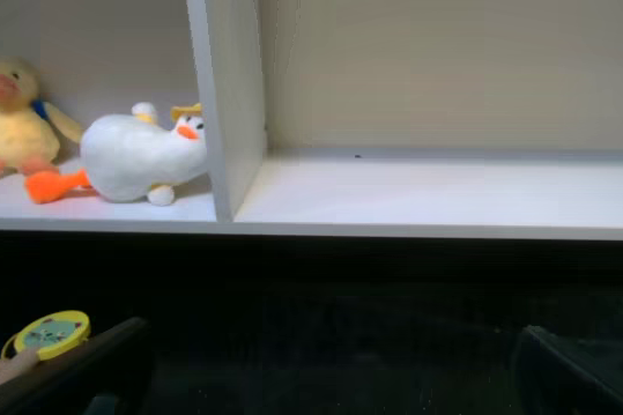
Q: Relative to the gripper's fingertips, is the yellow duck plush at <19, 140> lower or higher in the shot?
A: higher
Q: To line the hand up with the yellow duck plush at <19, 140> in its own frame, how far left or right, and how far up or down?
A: left: 30.8 centimeters, down: 3.7 centimeters
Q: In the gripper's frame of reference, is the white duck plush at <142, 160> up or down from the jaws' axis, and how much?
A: down: 3.2 centimeters
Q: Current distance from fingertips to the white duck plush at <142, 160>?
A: about 26.2 centimeters
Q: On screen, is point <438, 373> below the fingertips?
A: yes
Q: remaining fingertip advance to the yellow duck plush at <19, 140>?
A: about 27.1 centimeters
